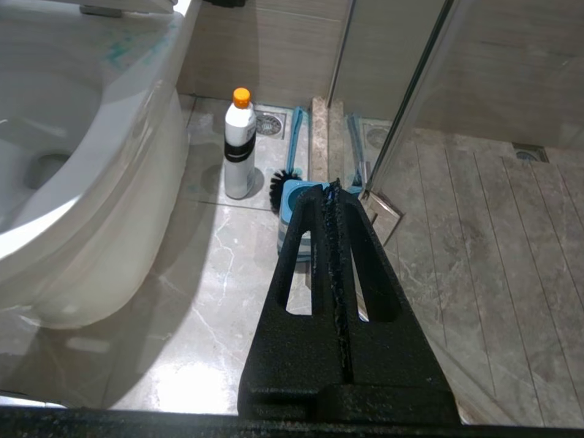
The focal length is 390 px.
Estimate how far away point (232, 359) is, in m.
0.715
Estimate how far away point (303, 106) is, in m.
1.082
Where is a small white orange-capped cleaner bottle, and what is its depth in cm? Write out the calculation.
Pixel: (240, 147)
Edge pixels: (224, 142), (255, 144)
Span in pixels = √((255 - 224)² + (144 - 142)²) = 31 px
Physical span ≈ 6.4 cm
Depth = focal length · physical span / span in pixels = 390 · 6.4 / 31 = 80.5 cm
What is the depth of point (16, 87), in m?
0.643
